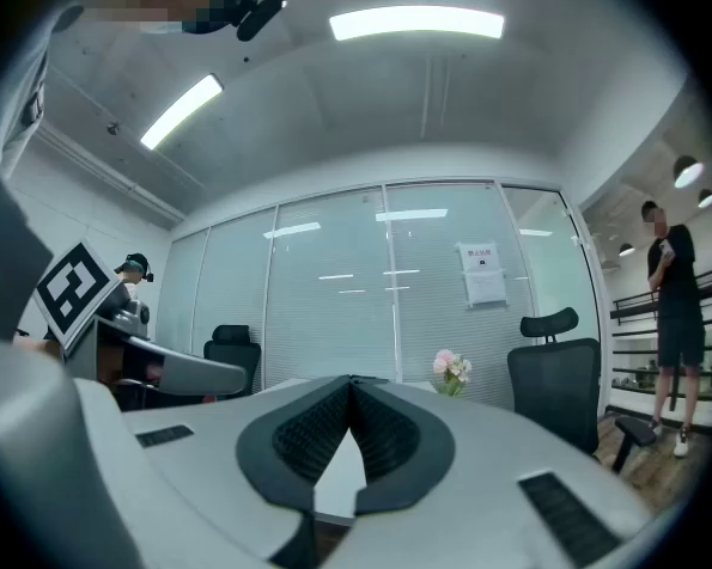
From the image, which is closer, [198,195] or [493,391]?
[493,391]

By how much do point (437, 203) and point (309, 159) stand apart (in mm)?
1593

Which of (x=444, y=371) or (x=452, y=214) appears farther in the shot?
(x=452, y=214)

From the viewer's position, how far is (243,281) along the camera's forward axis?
1.646 meters

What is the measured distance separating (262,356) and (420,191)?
6.755ft

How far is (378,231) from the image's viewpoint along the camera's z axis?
148.9cm

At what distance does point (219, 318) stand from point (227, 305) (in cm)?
18.3

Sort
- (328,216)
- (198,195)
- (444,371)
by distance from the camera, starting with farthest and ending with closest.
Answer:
(198,195), (328,216), (444,371)

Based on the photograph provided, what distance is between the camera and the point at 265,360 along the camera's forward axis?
4.575ft

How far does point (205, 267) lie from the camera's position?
184.1 centimetres

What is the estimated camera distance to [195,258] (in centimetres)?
193.1

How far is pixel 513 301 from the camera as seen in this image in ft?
3.738

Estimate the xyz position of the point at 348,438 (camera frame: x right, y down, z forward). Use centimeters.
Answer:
(-1.9, 52.7, 50.8)

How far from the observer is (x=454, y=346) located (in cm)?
116.5

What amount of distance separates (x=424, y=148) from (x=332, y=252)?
1.553 m

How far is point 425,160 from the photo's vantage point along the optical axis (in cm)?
159.7

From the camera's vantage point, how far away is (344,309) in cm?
138.0

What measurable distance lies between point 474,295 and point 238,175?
331.3 cm

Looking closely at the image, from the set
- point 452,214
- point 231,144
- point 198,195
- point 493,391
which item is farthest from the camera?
point 198,195

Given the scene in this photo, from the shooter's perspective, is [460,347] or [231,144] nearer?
[460,347]

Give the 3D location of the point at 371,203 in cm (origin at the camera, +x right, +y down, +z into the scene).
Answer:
(14.7, -74.2, 157.4)

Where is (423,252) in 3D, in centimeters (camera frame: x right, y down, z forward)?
(53.1, -25.0, 137.6)

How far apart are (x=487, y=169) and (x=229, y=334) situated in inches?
117.31
